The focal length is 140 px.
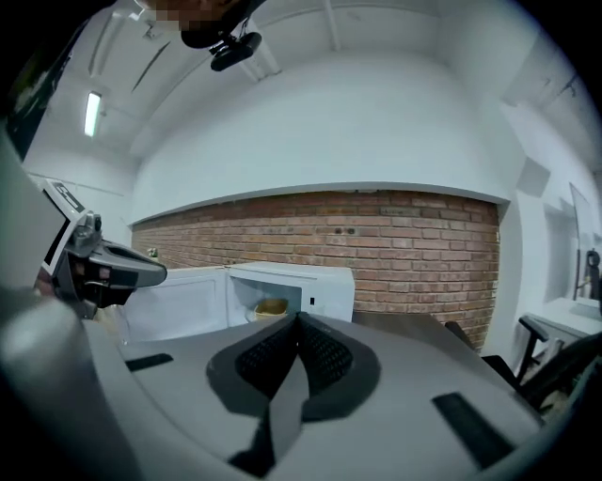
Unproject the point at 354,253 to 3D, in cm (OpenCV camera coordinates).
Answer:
(29.3, 5.3, 74.1)

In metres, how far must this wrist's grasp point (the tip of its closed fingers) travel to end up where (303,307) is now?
0.309

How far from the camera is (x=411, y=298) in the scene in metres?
0.626

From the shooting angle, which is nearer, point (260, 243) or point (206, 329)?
point (206, 329)

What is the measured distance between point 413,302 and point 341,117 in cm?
112.0

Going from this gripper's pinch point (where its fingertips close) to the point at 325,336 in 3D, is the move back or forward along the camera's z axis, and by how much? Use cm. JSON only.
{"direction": "back", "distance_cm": 2.9}

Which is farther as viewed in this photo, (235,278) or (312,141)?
(312,141)

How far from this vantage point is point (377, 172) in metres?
0.593

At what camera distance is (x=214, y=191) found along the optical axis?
3.026ft

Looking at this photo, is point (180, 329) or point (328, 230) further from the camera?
point (328, 230)

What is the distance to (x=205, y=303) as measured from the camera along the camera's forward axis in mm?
397

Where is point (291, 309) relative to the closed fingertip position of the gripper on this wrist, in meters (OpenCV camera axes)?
(-0.038, 0.273, 0.554)

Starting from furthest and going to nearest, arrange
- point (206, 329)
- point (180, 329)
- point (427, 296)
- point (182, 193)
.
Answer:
point (182, 193) → point (427, 296) → point (206, 329) → point (180, 329)

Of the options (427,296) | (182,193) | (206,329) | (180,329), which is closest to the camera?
(180,329)

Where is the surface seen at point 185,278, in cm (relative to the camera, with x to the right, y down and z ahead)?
(-33.1, 10.2, 33.9)

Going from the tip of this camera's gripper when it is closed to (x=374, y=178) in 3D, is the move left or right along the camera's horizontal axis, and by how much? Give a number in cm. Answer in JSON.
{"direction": "right", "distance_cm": 36.4}

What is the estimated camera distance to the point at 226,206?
1.039 meters

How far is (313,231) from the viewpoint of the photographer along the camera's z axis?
0.816 m

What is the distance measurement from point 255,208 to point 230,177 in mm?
284

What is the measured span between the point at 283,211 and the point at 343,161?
0.459m

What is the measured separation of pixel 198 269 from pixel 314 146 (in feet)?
2.632

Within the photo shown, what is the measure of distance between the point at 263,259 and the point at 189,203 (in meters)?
0.868

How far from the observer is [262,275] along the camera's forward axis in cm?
42.6

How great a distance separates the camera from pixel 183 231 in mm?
1227

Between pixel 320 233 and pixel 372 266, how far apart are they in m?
0.343

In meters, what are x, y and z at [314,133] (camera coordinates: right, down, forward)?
(0.083, -0.635, 0.698)

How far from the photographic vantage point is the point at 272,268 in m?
0.510
